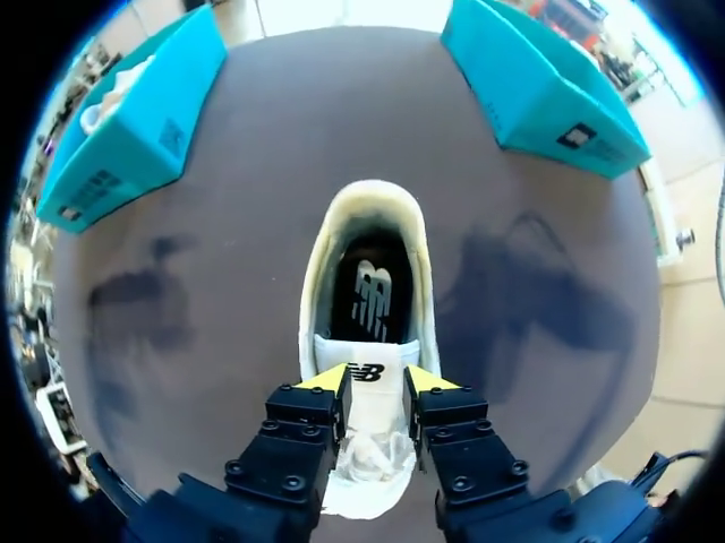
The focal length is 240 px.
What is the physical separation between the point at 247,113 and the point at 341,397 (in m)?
0.326

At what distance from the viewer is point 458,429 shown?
68 millimetres

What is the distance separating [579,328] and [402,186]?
31.0 centimetres

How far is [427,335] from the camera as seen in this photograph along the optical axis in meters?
0.119

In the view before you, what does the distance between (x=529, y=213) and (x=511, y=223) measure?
39 millimetres

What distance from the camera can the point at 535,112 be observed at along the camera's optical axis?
17.4cm

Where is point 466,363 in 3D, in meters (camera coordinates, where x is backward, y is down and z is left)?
(-0.220, 0.087, -0.089)

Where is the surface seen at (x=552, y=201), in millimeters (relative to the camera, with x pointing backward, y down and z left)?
(-255, -106, -242)

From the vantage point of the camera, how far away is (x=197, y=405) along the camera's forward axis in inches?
7.07

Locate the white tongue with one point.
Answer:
(365,379)

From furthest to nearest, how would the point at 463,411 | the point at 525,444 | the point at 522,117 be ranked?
the point at 525,444
the point at 522,117
the point at 463,411

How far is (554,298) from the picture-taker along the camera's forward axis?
24.2 cm

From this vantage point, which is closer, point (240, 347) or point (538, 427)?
point (240, 347)

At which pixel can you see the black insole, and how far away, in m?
(368,289), 0.173 m

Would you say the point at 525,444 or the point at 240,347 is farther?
the point at 525,444

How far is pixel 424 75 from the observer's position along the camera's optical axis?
251mm

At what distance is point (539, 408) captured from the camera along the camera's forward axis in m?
0.227

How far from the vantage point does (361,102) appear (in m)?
0.233

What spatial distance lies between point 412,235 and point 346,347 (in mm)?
64
